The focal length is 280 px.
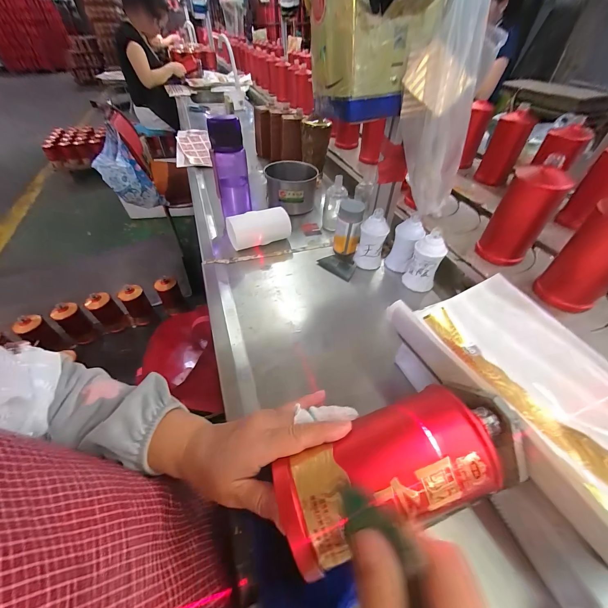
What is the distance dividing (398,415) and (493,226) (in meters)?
0.483

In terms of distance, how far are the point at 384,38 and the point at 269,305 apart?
40.5 cm

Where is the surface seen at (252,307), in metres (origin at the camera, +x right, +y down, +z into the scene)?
(-0.092, 0.007, 0.495)

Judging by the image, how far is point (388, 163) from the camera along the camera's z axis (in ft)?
1.686

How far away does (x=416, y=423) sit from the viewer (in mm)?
229

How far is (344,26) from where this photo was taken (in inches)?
13.42

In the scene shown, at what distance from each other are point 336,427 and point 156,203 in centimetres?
136.9

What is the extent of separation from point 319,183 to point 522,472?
0.811 metres

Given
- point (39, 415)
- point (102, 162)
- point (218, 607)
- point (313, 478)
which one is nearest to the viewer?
point (313, 478)

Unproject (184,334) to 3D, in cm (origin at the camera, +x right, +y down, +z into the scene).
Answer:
(-39.6, 10.3, 92.0)

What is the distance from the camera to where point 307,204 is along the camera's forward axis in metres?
0.737

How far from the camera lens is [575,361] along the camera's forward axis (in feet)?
1.210

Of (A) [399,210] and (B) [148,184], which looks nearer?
(A) [399,210]

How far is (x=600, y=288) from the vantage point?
43.7 centimetres

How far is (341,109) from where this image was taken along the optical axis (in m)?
0.408

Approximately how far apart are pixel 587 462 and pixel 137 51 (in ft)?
8.295

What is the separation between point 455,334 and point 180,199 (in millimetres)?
1436

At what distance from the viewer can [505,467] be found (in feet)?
0.800

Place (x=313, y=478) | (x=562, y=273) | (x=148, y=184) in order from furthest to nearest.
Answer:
(x=148, y=184) > (x=562, y=273) > (x=313, y=478)

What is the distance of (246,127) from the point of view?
5.600ft

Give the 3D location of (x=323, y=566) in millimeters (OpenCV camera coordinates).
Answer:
(14, 190, 201)

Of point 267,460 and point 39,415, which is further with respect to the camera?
point 39,415

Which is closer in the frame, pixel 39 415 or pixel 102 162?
pixel 39 415
